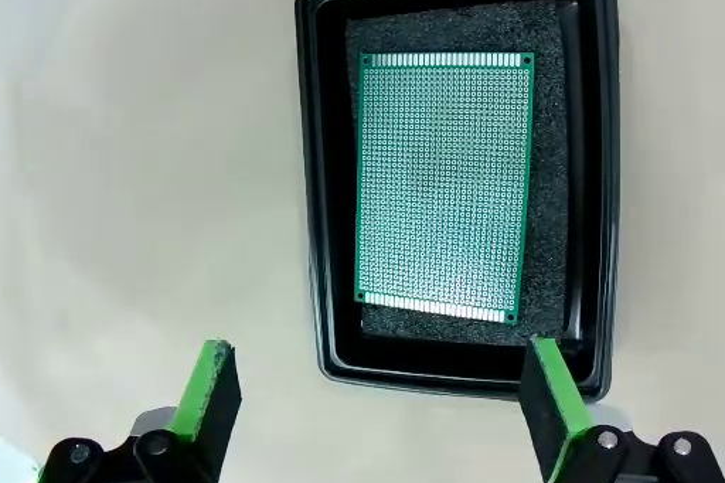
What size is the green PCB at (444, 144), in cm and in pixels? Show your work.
Physical size ≈ 12.4 cm
Endpoints: (441, 313), (447, 53)
Apparent size = sqrt((447 - 441)^2 + (313 - 53)^2) = 260 px
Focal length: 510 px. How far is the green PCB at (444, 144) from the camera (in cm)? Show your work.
Depth = focal length * physical size / apparent size = 510 * 12.4 / 260 = 24.3 cm
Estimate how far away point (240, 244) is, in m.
0.29
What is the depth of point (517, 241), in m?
0.23
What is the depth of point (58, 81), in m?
0.33
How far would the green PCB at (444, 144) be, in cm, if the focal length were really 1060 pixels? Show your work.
Depth = focal length * physical size / apparent size = 1060 * 12.4 / 260 = 50.6 cm
